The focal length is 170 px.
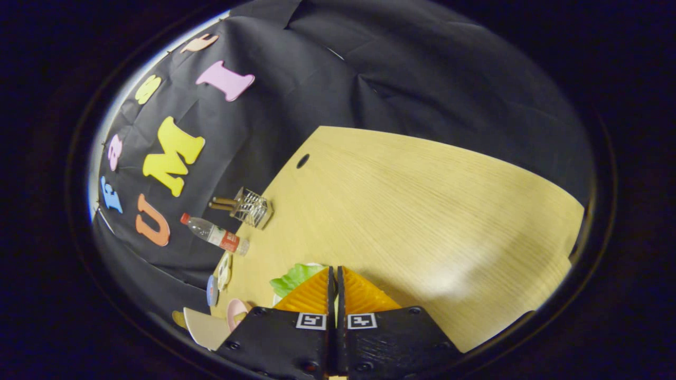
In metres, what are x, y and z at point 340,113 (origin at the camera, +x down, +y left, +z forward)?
(-0.440, 0.010, 0.737)

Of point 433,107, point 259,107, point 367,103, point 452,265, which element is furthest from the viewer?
point 367,103

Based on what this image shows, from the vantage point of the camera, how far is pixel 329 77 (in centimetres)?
61.6

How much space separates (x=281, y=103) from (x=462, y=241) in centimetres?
81.0

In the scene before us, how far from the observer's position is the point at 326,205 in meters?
0.277

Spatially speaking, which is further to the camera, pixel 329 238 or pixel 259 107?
pixel 259 107

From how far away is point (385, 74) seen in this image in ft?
1.626

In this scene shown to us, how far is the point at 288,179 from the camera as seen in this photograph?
0.477 meters

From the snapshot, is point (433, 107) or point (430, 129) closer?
point (433, 107)

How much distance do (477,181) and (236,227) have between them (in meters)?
0.978

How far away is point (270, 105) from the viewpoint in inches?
23.98

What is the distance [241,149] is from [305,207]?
0.559 meters

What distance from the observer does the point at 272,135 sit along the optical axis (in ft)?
2.221

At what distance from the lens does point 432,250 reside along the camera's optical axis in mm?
129

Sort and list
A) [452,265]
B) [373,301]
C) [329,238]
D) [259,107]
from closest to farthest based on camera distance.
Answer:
1. [373,301]
2. [452,265]
3. [329,238]
4. [259,107]

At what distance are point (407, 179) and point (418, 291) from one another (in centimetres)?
14.0

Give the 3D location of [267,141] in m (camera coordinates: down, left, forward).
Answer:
(-0.263, 0.339, 0.679)

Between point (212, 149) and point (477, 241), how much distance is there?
2.917ft

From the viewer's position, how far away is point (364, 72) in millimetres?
551

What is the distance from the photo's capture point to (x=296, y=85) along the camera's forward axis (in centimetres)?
59.3

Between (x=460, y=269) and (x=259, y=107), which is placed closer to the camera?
(x=460, y=269)

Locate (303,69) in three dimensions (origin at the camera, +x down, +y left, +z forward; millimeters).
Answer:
(-641, 177, 549)

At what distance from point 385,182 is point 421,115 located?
0.589 metres
